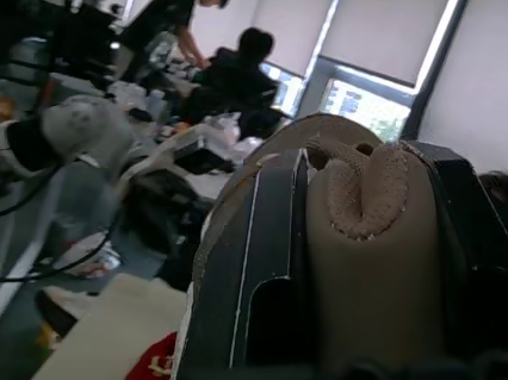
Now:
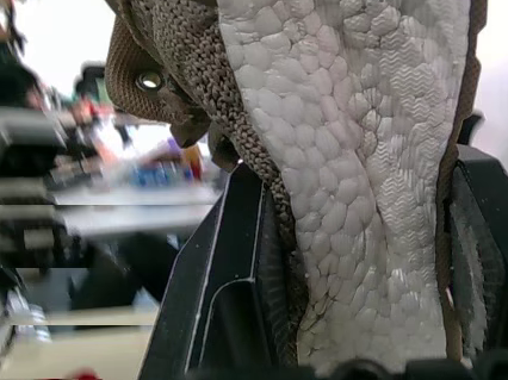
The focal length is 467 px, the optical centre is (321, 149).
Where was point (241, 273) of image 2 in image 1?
on the gripper
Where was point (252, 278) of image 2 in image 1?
on the gripper
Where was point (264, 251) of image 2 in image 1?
on the gripper
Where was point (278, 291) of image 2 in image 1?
on the gripper
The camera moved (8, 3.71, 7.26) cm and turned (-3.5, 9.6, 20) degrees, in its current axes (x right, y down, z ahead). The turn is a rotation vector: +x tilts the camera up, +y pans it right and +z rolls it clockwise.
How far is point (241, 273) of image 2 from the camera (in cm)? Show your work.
In image 1: it moves with the camera, so can't triangulate
Depth by eye ≈ 6.3 cm
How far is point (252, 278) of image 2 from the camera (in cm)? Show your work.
In image 1: it moves with the camera, so can't triangulate
Depth by eye ≈ 6.2 cm
